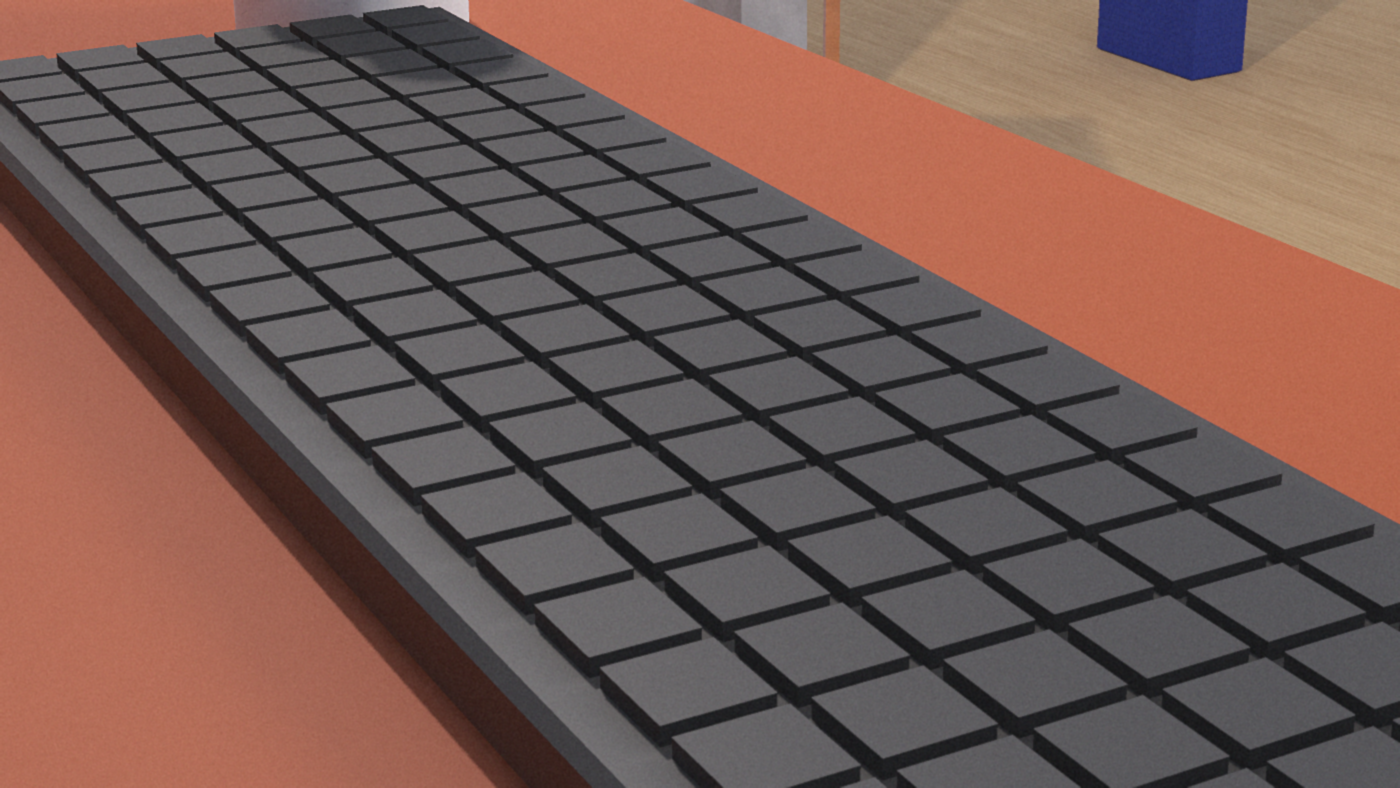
- further back: the keyboard at pixel (690, 438) or the spot at (236, 39): the spot at (236, 39)
- the spot at (1146, 210) z distance from camera: 20.3 inches
- the spot at (1054, 720) depth value: 11.6 inches
- the spot at (944, 272) range from camera: 19.0 inches
- the spot at (563, 709) compared to the spot at (101, 578), nearer: the spot at (563, 709)
- camera-to-spot at (768, 478) distance: 14.0 inches
- Euclidean distance the spot at (563, 709) to the spot at (101, 578): 3.8 inches
- point-to-point distance the keyboard at pixel (690, 438)–the spot at (1054, 720): 3.6 inches
